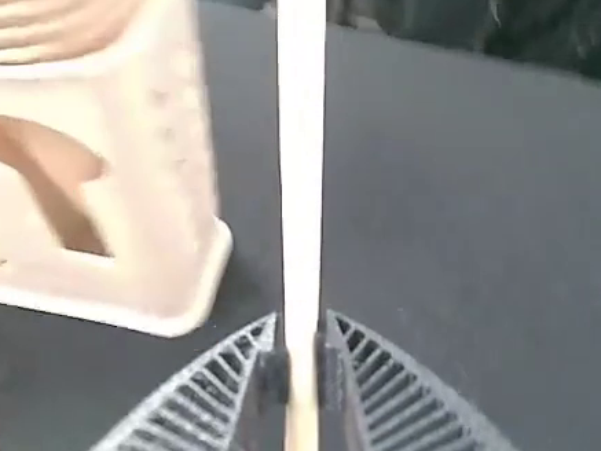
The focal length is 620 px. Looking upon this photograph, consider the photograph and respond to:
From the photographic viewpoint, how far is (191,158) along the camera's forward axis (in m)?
0.248

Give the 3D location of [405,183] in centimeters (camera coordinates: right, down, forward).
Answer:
(5.8, -2.3, 34.2)

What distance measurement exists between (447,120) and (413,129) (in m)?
0.023

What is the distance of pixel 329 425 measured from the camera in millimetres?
270

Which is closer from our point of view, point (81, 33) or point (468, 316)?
point (81, 33)

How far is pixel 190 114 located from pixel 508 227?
7.12 inches

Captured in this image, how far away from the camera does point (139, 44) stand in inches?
7.32

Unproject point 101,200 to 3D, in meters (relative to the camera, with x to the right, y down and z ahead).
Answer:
(-0.071, -0.009, 0.228)

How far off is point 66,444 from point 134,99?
155mm

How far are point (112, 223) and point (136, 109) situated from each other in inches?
2.26

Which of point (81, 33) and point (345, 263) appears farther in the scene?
point (345, 263)

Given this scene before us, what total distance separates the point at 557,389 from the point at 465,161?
0.135 metres

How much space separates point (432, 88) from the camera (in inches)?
15.05

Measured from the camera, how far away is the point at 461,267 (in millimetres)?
313

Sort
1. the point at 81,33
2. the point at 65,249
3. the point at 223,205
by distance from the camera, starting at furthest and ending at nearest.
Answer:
the point at 223,205 → the point at 65,249 → the point at 81,33

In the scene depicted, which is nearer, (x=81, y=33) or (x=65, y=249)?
(x=81, y=33)

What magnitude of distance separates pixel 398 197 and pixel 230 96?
12.0cm

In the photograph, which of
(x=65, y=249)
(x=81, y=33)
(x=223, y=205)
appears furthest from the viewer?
(x=223, y=205)

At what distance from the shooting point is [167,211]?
243 mm

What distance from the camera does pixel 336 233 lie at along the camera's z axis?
1.063ft

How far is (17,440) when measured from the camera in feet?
0.877

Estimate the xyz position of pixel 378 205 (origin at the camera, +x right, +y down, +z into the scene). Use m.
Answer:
(0.042, -0.011, 0.334)

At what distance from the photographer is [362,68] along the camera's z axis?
392 millimetres
